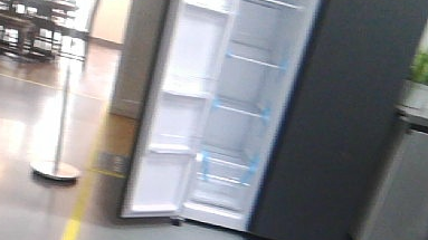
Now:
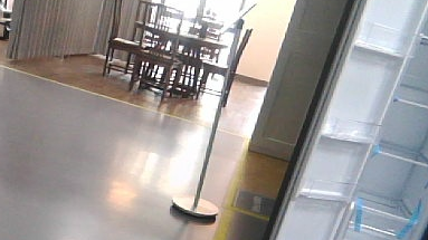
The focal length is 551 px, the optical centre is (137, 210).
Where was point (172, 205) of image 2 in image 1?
[33, 171]
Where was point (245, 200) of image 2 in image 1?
[106, 161]
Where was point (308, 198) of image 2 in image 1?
[158, 153]
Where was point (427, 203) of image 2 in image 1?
[263, 150]
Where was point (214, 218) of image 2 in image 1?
[75, 180]
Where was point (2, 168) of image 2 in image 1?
out of view
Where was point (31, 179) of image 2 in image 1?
out of view
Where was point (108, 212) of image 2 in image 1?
out of view
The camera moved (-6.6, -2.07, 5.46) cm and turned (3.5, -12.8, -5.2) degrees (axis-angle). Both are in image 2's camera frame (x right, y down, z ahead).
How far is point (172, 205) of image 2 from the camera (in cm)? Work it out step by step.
Same point in image 1: (33, 171)
Lens distortion: small
Corrected for the turn = (33, 171) rotated by (-3.5, 12.8, 5.2) degrees = (160, 202)
Shift in x = 160 - 172 = -12 px
Pixels from centre = 160 - 137 = 23 px
Depth = (focal length × move right - pixels from centre × move ahead) / shift = (551 × (-6.6) - 23 × 5.46) / (-12) = (-3636.6 - 125.58) / (-12) = -3762.18 / (-12) = 313.5 cm
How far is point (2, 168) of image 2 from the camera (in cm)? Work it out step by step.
Same point in image 1: out of view, so can't triangulate
Depth by eye ≈ 305.7 cm
